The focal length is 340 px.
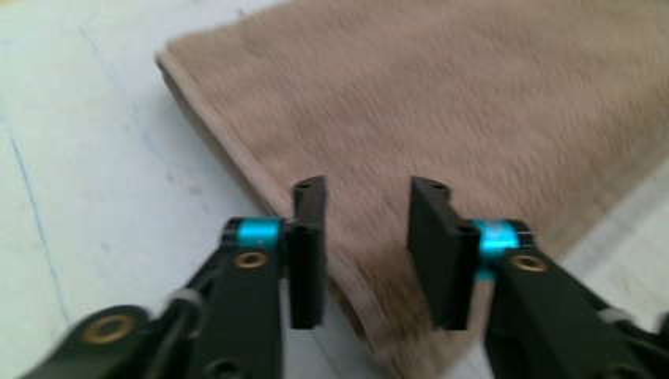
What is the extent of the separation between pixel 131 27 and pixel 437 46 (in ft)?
0.634

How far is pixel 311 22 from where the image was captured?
19.4cm

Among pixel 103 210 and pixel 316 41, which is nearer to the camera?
pixel 103 210

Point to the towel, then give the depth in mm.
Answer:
(474, 101), 168 mm

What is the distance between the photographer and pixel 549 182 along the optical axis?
139mm

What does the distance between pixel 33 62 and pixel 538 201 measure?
273 mm

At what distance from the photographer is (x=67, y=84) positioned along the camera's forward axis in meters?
0.189

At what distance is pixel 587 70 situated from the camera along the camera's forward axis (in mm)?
181

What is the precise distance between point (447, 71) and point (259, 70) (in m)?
0.097

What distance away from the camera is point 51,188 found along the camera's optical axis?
6.00 inches

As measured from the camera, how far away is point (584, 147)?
6.05 inches

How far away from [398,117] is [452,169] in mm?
38

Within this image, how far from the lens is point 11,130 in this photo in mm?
170

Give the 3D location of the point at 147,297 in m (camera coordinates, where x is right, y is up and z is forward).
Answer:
(-0.071, -0.041, 0.128)

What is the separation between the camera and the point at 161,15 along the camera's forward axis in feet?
0.752

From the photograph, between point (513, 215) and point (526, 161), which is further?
point (526, 161)

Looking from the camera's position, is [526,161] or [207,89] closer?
[526,161]

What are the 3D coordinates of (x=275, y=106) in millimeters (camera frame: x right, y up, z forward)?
(-29, 40, 165)
